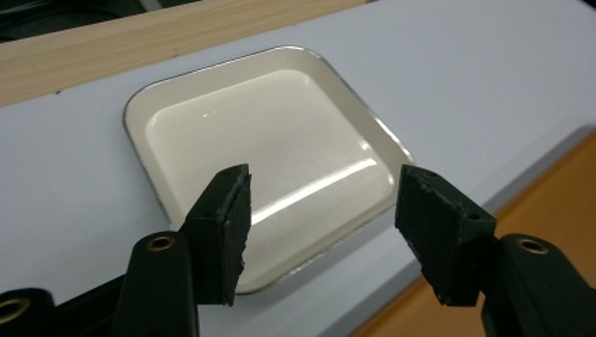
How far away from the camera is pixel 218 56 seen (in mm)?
257

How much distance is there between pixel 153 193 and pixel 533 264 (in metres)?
0.180

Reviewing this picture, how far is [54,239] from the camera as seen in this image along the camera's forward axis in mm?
165

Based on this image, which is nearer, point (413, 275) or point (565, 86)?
point (413, 275)

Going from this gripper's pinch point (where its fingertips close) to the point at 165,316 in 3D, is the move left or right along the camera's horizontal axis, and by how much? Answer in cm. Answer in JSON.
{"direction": "left", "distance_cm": 3.1}

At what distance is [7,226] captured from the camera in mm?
165

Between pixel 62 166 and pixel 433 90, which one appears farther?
pixel 433 90

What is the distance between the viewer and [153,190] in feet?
0.595

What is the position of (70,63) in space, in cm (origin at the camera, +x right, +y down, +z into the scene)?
(-18.4, -8.5, 24.5)

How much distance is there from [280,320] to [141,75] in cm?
20.2

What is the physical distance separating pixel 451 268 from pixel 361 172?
0.146 meters

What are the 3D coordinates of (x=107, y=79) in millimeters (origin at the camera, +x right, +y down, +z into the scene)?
(-142, -67, 225)

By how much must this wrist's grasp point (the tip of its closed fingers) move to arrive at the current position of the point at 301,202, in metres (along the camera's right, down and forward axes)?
(-0.007, 0.015, 0.085)

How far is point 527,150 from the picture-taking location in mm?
253

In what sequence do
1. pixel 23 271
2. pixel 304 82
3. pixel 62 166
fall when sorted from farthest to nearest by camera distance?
1. pixel 304 82
2. pixel 62 166
3. pixel 23 271

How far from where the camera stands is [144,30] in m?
0.283

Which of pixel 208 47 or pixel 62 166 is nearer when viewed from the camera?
pixel 62 166

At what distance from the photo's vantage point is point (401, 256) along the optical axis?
18.9 centimetres

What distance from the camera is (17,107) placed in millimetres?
203

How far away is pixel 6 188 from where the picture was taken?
175mm

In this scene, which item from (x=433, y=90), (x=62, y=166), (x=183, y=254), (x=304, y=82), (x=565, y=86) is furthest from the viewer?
(x=565, y=86)

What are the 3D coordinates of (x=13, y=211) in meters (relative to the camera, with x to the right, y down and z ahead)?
(-0.159, 0.024, 0.170)

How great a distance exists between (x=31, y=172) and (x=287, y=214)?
0.156 meters

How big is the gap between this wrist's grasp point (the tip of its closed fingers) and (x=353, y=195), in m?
0.098

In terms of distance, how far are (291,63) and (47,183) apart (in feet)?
0.618

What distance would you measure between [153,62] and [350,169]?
0.626ft

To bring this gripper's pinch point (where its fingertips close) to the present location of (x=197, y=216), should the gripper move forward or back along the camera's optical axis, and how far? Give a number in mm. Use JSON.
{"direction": "back", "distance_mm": 42}
